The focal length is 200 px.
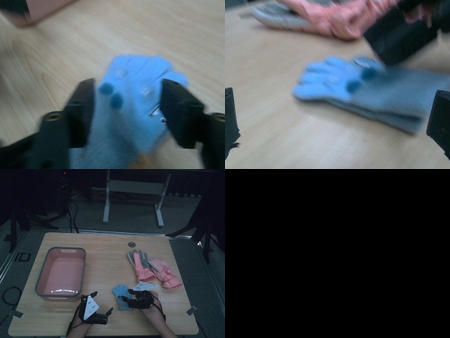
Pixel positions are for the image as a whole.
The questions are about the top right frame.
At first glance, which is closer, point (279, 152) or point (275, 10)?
point (279, 152)

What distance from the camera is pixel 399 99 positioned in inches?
6.35

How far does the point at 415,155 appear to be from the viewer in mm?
151

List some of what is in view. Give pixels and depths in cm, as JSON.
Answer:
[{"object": "glove", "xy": [374, 91], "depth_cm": 17.6}]

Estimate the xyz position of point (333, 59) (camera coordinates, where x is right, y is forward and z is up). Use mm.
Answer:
(-5, 230, 29)

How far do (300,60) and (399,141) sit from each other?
0.16m

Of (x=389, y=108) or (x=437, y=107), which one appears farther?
(x=389, y=108)

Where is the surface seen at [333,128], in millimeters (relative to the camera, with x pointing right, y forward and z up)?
(-4, 168, -38)

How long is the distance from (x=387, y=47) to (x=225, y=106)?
4.76 inches

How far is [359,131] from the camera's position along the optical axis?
167mm

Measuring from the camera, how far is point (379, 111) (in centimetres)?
17.0

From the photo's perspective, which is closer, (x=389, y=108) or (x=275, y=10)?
(x=389, y=108)

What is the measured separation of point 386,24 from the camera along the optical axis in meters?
0.17

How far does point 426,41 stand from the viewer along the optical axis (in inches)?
6.03

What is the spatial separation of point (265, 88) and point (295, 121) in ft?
0.21

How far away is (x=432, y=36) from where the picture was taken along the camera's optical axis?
0.15m

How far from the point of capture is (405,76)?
0.18 metres

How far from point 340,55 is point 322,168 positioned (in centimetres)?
16.8
